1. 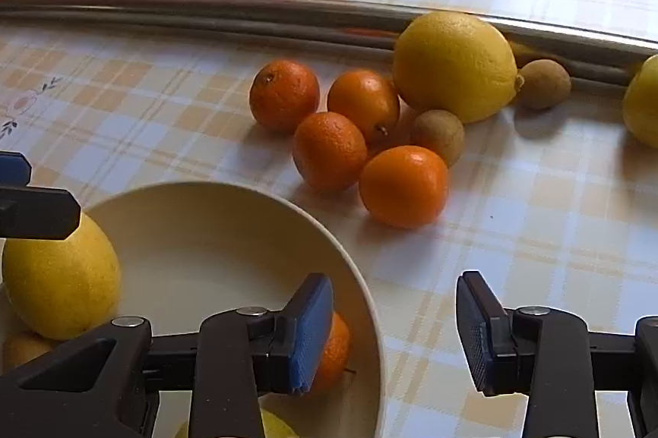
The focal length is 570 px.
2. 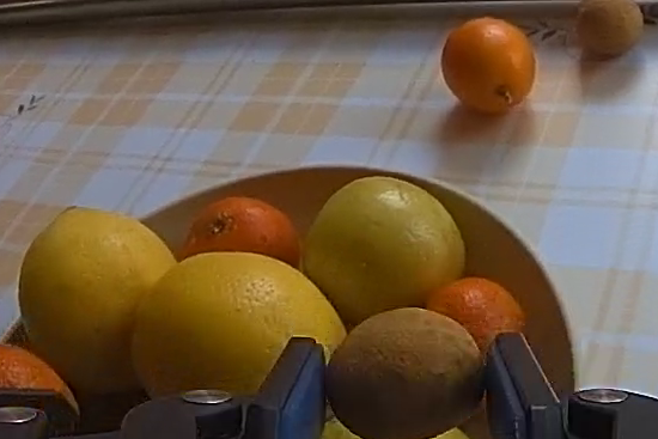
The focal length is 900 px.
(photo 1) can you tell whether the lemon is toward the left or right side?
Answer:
left
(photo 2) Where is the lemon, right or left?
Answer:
left
